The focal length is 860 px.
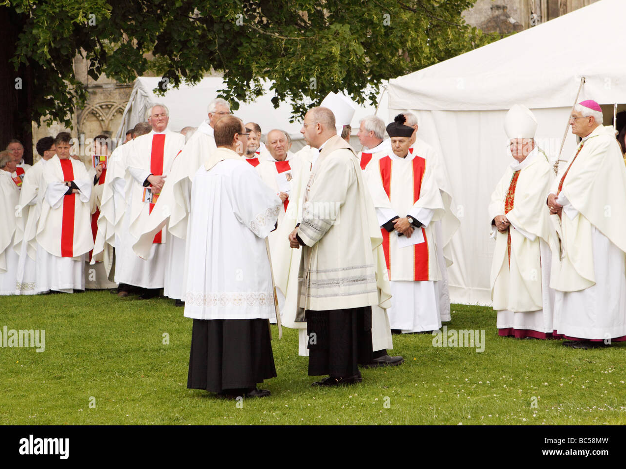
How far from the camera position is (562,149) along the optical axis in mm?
9529

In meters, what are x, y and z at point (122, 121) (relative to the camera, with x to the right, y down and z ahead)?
(-4.08, -2.43, 18.46)

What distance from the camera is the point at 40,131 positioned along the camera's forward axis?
29.6 m

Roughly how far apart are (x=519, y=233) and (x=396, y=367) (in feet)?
7.18

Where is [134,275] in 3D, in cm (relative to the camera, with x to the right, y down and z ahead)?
(-227, 52, 1096)

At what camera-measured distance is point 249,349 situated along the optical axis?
5.64m

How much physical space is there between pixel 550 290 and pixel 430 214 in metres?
1.36

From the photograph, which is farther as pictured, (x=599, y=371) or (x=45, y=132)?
(x=45, y=132)

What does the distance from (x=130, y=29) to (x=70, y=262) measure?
350 centimetres

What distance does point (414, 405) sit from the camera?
5.47 meters

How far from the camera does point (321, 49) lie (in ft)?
39.8

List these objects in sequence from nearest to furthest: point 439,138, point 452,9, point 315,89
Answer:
1. point 439,138
2. point 315,89
3. point 452,9

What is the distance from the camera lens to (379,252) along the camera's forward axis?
21.6 ft

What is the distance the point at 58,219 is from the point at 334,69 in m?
4.38

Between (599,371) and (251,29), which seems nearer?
(599,371)

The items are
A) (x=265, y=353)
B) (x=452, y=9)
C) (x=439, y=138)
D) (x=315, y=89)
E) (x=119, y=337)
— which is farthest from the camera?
(x=452, y=9)

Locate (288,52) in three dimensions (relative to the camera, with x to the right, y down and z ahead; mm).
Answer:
(-355, -2686, 12672)

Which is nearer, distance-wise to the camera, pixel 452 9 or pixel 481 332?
pixel 481 332

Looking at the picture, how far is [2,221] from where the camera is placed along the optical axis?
39.2 feet

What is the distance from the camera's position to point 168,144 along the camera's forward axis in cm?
1085

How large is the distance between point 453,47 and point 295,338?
9.81m

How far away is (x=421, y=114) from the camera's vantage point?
34.8 ft

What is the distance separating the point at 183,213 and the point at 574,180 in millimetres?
4252
